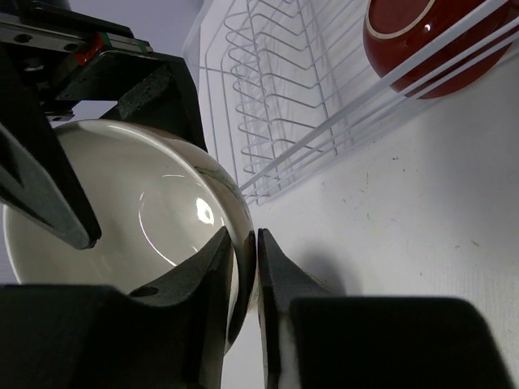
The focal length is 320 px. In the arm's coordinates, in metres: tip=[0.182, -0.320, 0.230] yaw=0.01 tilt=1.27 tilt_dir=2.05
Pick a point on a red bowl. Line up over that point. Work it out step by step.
Red bowl: pixel (399, 26)
Where the gripper would land: (245, 234)
Error right in the image: about 0.010 m
Error up in the image: about 0.154 m
Image right, in the arm's axes = (cos(yaw), sin(yaw)) = (cos(0.01), sin(0.01)) = (1.000, 0.010)
Image up, in the arm's axes = (-sin(yaw), cos(yaw)) = (-0.010, 1.000)
Move = error right * image right + error up * image up = 0.010 * (1.000, 0.010) + 0.154 * (-0.010, 1.000) = (0.008, 0.154) m
New position = tip + move = (0.182, -0.320) + (0.008, 0.154) = (0.190, -0.166) m
Distance to move = sqrt(0.008^2 + 0.154^2) = 0.154 m
Lined up before the move (within 0.02 m)? 0.154 >= 0.02, so no
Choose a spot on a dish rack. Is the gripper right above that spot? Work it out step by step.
Dish rack: pixel (293, 95)
Where the gripper would land: (245, 234)
Error right in the image: about -0.213 m, after correcting for the viewing angle (in raw pixels, the point is right of the landing spot)
Error up in the image: about 0.210 m
Image right, in the arm's axes = (cos(yaw), sin(yaw)) = (cos(0.01), sin(0.01)) = (1.000, 0.010)
Image up, in the arm's axes = (-sin(yaw), cos(yaw)) = (-0.010, 1.000)
Move = error right * image right + error up * image up = -0.213 * (1.000, 0.010) + 0.210 * (-0.010, 1.000) = (-0.215, 0.208) m
New position = tip + move = (0.182, -0.320) + (-0.215, 0.208) = (-0.033, -0.112) m
Distance to move = sqrt((-0.215)^2 + 0.208^2) = 0.299 m
Lined up (within 0.02 m)? 0.299 >= 0.02, so no
